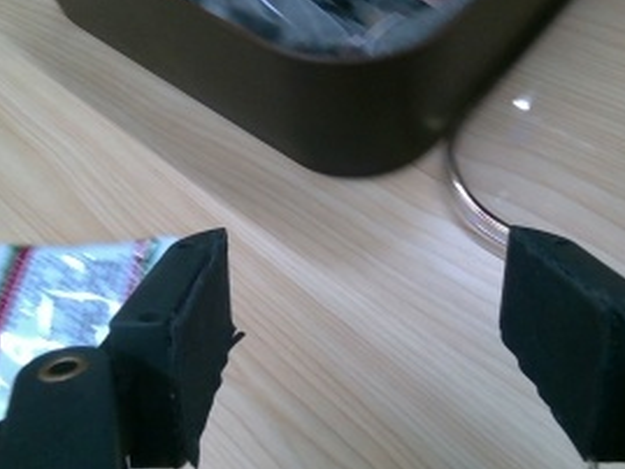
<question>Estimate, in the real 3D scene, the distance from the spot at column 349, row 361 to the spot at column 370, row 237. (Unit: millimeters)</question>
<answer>It comes to 48 mm.</answer>
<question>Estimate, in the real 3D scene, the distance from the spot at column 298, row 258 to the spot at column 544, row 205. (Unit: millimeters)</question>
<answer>It comes to 96 mm.</answer>
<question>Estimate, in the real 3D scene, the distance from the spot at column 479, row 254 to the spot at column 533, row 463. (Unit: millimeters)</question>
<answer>It comes to 71 mm.</answer>
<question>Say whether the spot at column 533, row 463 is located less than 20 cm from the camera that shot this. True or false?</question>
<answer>true</answer>
